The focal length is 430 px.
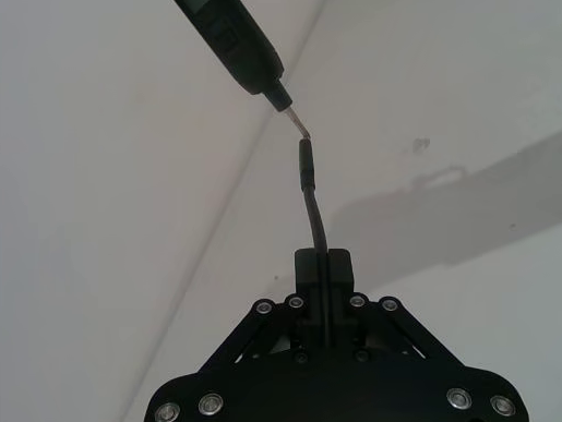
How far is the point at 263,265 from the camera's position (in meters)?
0.490

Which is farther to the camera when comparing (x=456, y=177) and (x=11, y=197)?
(x=11, y=197)

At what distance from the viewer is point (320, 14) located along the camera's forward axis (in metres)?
0.750

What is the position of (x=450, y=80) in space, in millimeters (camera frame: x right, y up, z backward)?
(161, 125, -397)

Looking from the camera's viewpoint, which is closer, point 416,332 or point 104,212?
point 416,332

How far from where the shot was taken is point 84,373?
0.506 metres

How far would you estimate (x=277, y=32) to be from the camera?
2.252 feet

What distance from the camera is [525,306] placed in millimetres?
242

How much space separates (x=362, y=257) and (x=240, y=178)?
36.8 cm

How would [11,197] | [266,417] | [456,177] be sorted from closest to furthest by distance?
[266,417], [456,177], [11,197]

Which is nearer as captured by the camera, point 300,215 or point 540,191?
point 540,191

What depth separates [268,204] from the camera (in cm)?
55.9

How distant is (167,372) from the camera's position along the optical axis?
0.512 metres

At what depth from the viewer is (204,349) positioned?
0.481 m

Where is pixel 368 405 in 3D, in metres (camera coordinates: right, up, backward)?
(0.022, -0.049, -0.107)

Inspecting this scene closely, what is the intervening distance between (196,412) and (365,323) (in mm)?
63

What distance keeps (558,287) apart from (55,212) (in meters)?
0.502

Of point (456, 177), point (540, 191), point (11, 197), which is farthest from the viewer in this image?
point (11, 197)

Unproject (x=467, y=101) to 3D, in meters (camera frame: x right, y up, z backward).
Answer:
(0.164, 0.096, -0.366)

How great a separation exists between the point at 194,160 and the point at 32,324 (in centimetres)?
29.6

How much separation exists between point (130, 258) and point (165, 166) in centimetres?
13.8

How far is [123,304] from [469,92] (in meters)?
0.461

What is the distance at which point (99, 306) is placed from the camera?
0.528 m
